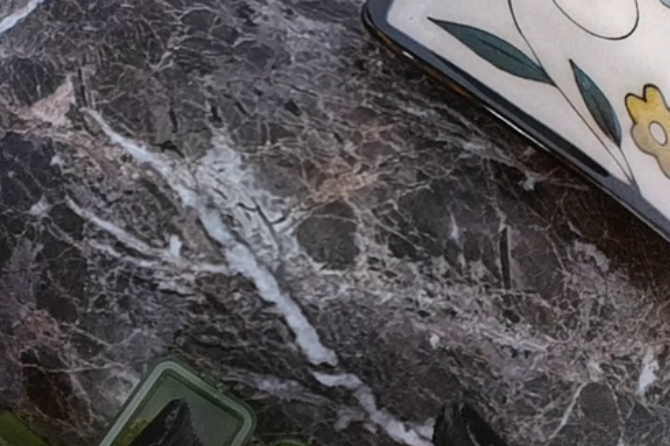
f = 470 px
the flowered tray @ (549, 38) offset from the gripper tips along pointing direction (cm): 7.4
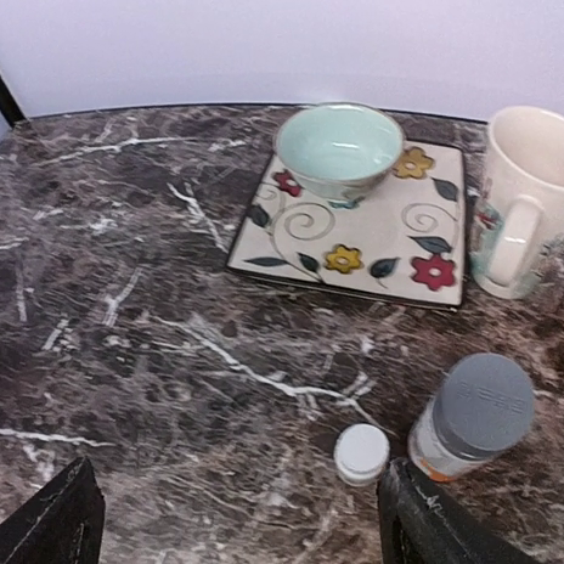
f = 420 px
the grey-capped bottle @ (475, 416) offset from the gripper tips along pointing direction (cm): 6.1
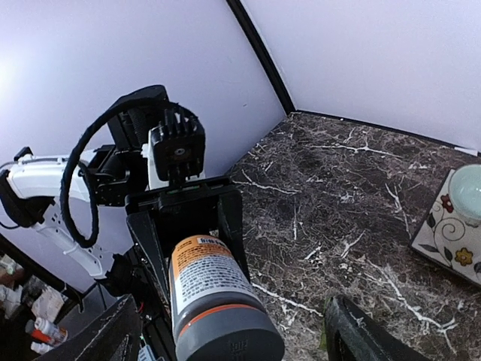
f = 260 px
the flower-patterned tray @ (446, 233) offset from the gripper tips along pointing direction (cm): 20.0
